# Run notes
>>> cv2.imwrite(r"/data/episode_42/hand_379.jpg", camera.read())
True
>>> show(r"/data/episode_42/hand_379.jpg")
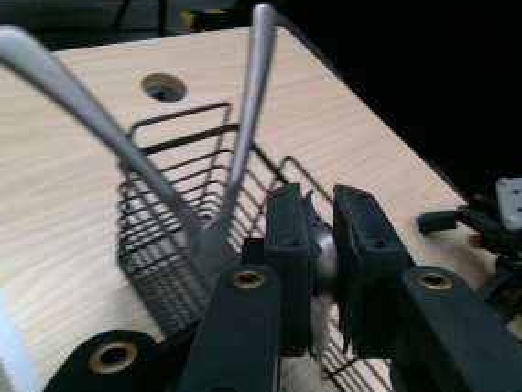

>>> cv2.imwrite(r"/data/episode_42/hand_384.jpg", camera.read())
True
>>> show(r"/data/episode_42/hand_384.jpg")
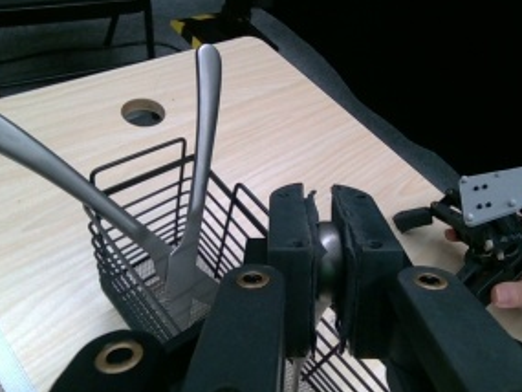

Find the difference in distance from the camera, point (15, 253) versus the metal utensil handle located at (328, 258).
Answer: 25.3 cm
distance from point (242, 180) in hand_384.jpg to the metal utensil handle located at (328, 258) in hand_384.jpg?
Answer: 35.4 cm
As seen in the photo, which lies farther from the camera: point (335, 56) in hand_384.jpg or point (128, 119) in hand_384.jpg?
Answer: point (335, 56) in hand_384.jpg
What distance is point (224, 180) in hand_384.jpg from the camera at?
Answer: 43.7 cm
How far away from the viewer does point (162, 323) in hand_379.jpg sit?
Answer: 29.2 cm
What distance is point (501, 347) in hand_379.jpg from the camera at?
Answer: 5.3 cm
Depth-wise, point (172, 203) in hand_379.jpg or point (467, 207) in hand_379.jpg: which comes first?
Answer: point (172, 203) in hand_379.jpg
